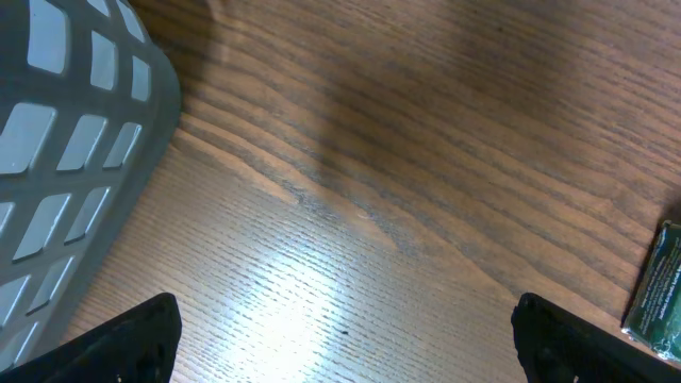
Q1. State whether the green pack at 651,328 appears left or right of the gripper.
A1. right

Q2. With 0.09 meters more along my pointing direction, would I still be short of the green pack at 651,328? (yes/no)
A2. no

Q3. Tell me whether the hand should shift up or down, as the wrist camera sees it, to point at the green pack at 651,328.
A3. down

